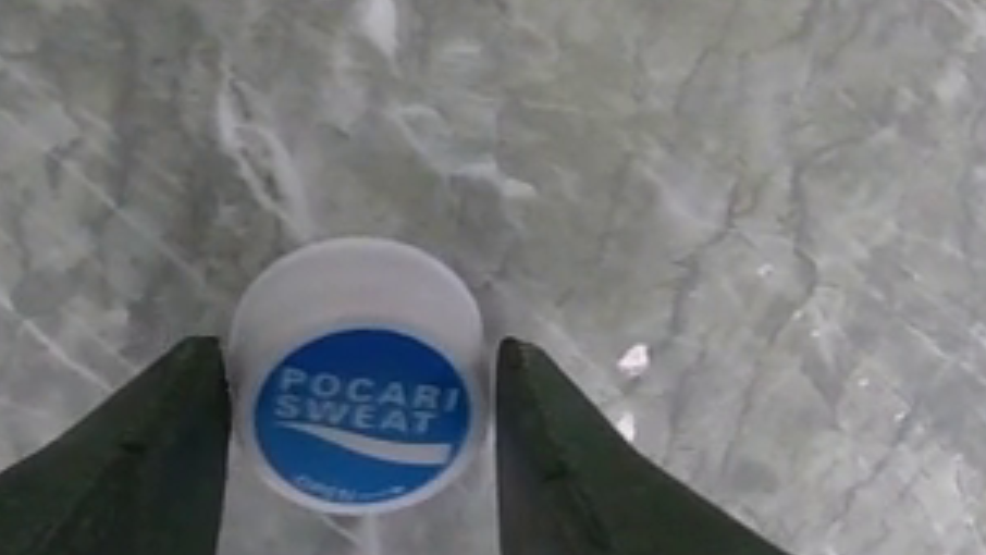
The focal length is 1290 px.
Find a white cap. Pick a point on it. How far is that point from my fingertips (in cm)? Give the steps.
Where the fingertips would meet: pixel (353, 371), depth ≈ 14.9 cm
White cap: pixel (357, 334), depth ≈ 13.8 cm
Ahead = object depth - fingertip depth = 13.8 - 14.9 = -1.1 cm
Right of the fingertips ≈ 0.1 cm
Down from the fingertips ≈ -0.5 cm
Distance = √(ahead² + right² + down²) = √((-1.1)² + 0.1² + (-0.5)²) = 1.2 cm
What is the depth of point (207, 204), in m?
0.147
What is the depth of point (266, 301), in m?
0.145
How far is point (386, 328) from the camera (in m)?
0.138
